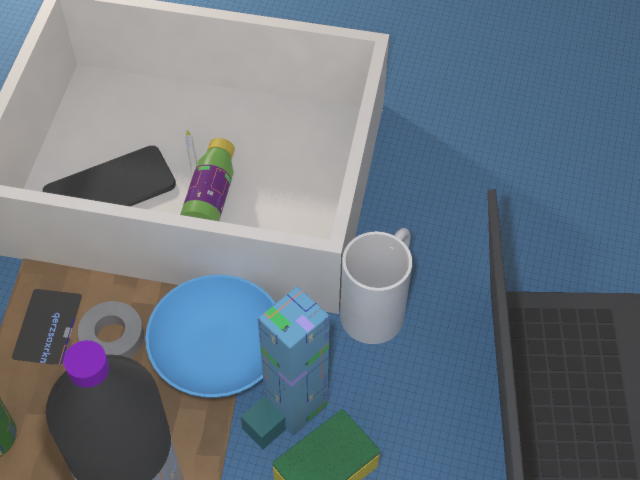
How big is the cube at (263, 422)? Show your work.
Real size: about 3.8 cm
Edges: (250, 436), (276, 409)
Size in pixels = sqrt((276 - 250)^2 + (436 - 409)^2) = 37 px
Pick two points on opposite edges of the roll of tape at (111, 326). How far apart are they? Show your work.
Real size: about 6.8 cm
Edges: (85, 313), (142, 342)
Size in pixels = sqrt((142 - 85)^2 + (342 - 313)^2) = 64 px
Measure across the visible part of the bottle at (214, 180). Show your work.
Real size: about 4.2 cm
Edges: (193, 173), (229, 185)
Size in pixels = sqrt((229 - 193)^2 + (185 - 173)^2) = 38 px
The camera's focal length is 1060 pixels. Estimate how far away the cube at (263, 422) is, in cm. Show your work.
Distance from the camera = focal length * real size / size in pixels = 1060 * 3.8 / 37 = 108.9 cm
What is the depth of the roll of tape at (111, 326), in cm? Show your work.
Distance from the camera = focal length * real size / size in pixels = 1060 * 6.8 / 64 = 112.6 cm
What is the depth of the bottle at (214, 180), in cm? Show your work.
Distance from the camera = focal length * real size / size in pixels = 1060 * 4.2 / 38 = 117.2 cm
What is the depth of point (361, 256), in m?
1.090
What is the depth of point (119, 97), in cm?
129.9
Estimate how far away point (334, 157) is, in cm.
125.0
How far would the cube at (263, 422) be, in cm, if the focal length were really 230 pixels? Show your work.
Distance from the camera = focal length * real size / size in pixels = 230 * 3.8 / 37 = 23.6 cm
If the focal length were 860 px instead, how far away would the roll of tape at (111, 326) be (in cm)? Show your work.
Distance from the camera = focal length * real size / size in pixels = 860 * 6.8 / 64 = 91.4 cm
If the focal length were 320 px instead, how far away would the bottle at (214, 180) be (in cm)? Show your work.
Distance from the camera = focal length * real size / size in pixels = 320 * 4.2 / 38 = 35.4 cm
